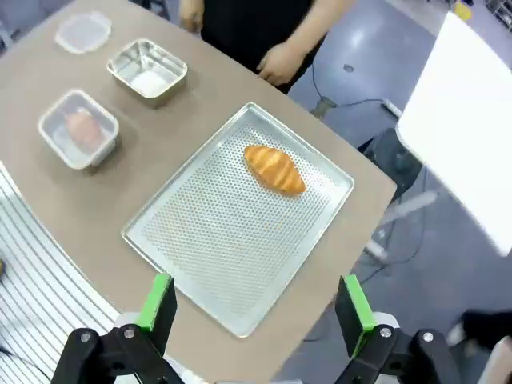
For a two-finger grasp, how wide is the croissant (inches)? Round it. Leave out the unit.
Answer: 3
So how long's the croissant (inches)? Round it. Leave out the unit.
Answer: 5
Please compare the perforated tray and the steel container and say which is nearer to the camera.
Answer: perforated tray
